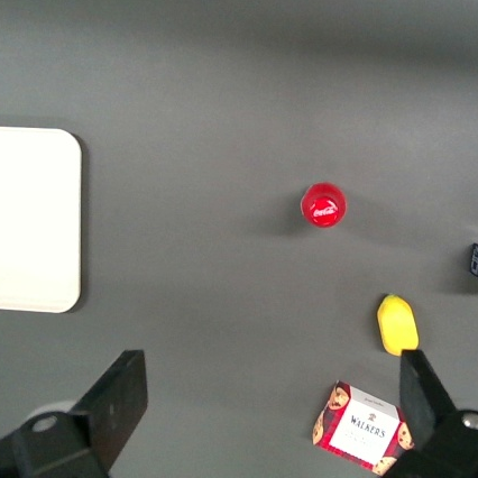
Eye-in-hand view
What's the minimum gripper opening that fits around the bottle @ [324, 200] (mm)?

~51 mm

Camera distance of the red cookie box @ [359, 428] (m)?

~0.581 m

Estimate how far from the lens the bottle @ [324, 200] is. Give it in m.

~0.475 m

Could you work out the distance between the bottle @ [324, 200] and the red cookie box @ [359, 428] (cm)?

~32.8 cm

